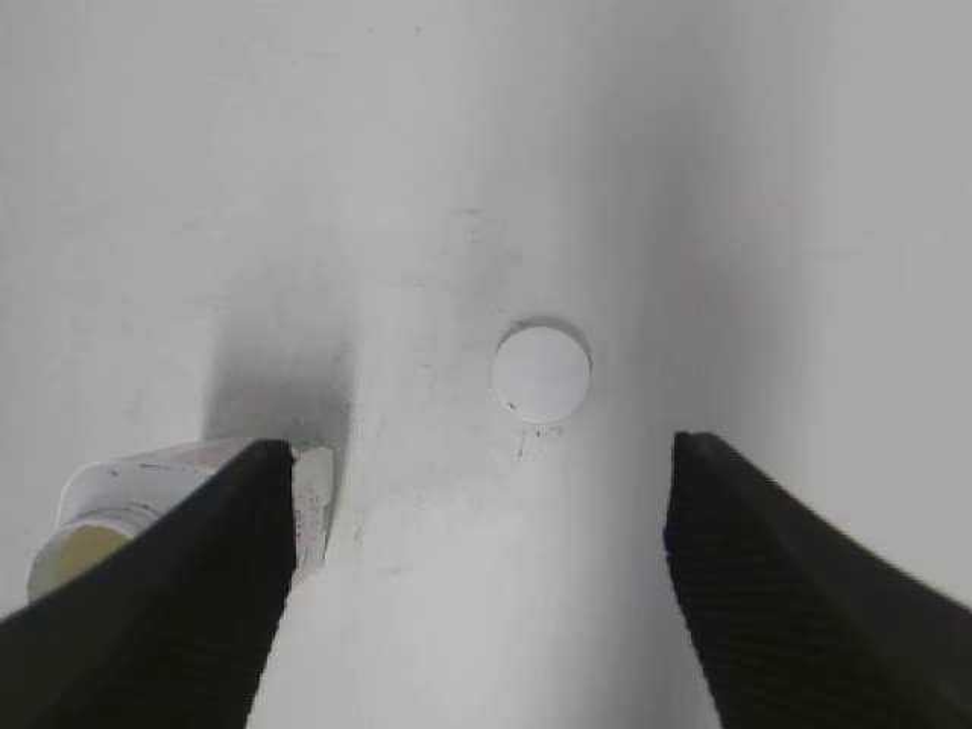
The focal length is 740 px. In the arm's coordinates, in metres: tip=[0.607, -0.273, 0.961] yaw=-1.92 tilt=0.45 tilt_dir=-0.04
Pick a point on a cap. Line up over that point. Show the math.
Cap: at (542, 372)
Where the gripper would land: (537, 400)
Offset right in the picture ≈ 0.003 m
Offset up in the picture ≈ 0.011 m
Picture right, in the arm's axes = (cos(yaw), sin(yaw)) = (cos(-1.92), sin(-1.92)) = (-0.342, -0.940)
Picture up, in the arm's axes = (-sin(yaw), cos(yaw)) = (0.940, -0.342)
Move = offset right * picture right + offset up * picture up = 0.003 * (-0.342, -0.940) + 0.011 * (0.940, -0.342) = (0.009, -0.007) m
New position = tip + move = (0.607, -0.273) + (0.009, -0.007) = (0.616, -0.280) m
Length of the move = sqrt(0.009^2 + (-0.007)^2) = 0.011 m
Already lined up (within 0.02 m)? 0.011 < 0.02, so yes
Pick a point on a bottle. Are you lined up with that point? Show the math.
Bottle: at (114, 509)
Where the gripper would land: (537, 400)
Offset right in the picture ≈ -0.108 m
Offset up in the picture ≈ -0.021 m
Picture right, in the arm's axes = (cos(yaw), sin(yaw)) = (cos(-1.92), sin(-1.92)) = (-0.342, -0.940)
Picture up, in the arm's axes = (-sin(yaw), cos(yaw)) = (0.940, -0.342)
Move = offset right * picture right + offset up * picture up = -0.108 * (-0.342, -0.940) + (-0.021) * (0.940, -0.342) = (0.017, 0.109) m
New position = tip + move = (0.607, -0.273) + (0.017, 0.109) = (0.624, -0.164) m
Length of the move = sqrt(0.017^2 + 0.109^2) = 0.110 m
Lined up (within 0.02 m)? 0.110 >= 0.02, so no
